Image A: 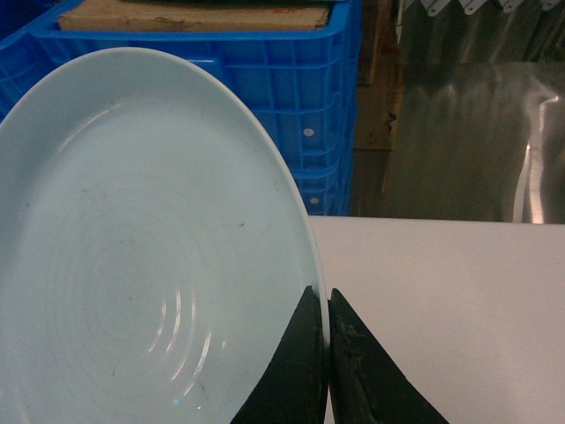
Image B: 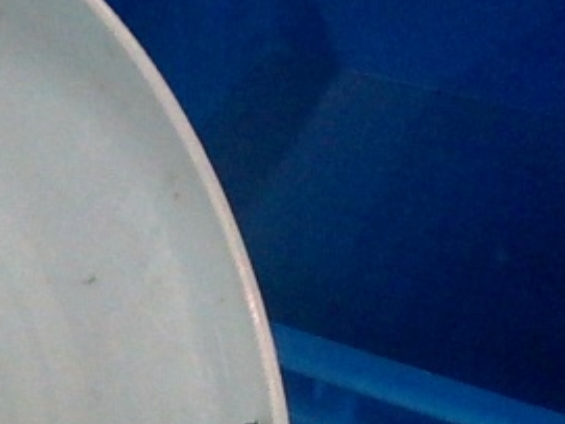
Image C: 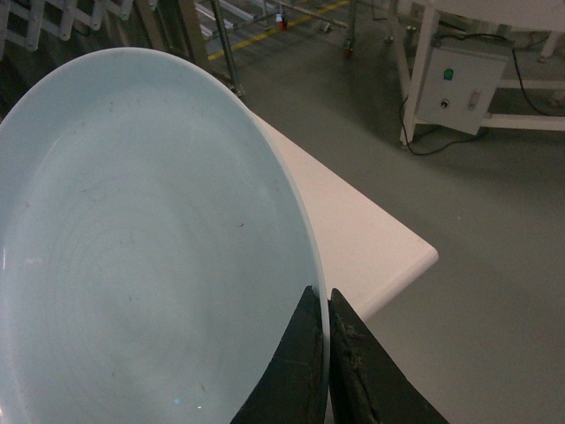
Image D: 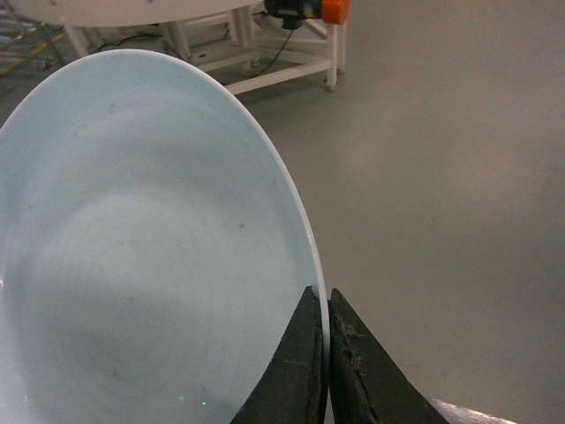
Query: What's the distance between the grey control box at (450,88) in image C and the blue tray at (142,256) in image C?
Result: 56.8 in.
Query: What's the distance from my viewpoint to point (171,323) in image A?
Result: 4.9 in.
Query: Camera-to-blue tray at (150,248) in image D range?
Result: 5.3 in.
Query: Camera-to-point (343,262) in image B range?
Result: 20.7 in.
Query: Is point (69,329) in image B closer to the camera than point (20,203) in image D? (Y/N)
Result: Y.
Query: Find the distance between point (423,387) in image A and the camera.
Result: 12.0 in.
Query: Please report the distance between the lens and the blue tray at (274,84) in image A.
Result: 13.5 in.
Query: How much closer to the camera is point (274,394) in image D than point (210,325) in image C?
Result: 2.3 in.
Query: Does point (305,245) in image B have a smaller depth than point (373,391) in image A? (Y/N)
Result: N.
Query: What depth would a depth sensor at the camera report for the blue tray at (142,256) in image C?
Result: 5.3 in.
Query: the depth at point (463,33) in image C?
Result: 51.7 in.
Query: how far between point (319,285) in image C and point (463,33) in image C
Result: 61.5 in.
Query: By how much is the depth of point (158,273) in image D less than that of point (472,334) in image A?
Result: 7.7 in.
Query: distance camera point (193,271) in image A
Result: 4.9 in.
